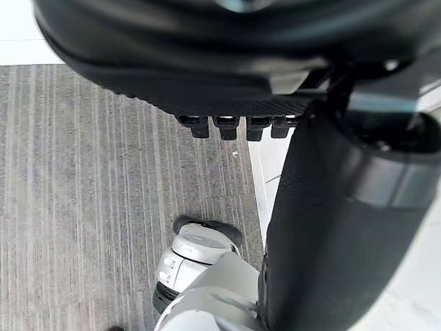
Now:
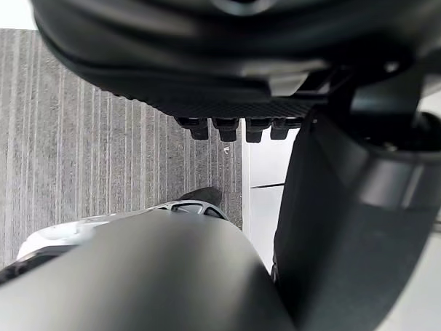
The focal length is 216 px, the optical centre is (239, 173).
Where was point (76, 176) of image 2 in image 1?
[96, 193]
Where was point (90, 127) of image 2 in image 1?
[106, 146]
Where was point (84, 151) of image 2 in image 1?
[101, 169]
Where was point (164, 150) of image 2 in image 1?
[177, 161]
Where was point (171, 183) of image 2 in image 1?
[187, 191]
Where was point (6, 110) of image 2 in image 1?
[24, 138]
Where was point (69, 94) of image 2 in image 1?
[84, 118]
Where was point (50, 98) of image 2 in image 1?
[67, 124]
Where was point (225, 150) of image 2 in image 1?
[234, 155]
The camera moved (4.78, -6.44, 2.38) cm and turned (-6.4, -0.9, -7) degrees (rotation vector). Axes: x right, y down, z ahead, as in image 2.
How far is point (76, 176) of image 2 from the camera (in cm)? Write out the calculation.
Same point in image 1: (96, 193)
Lens distortion: small
Without the rotation = (96, 193) rotated by (6.4, 0.9, 7) degrees = (101, 152)
Parallax in x = 101 - 76 = 25 px
Pixels from centre = 101 - 239 = -138 px
Depth = (focal length · move right - pixels from centre · move ahead) / parallax = (216 · 4.78 - (-138) · 2.38) / 25 = (1032.48 - (-328.44)) / 25 = 1360.92 / 25 = 54.4 cm
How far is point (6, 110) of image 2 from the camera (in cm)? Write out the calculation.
Same point in image 1: (24, 138)
Lens distortion: too large to triangulate
Estimated depth ≈ 53.3 cm
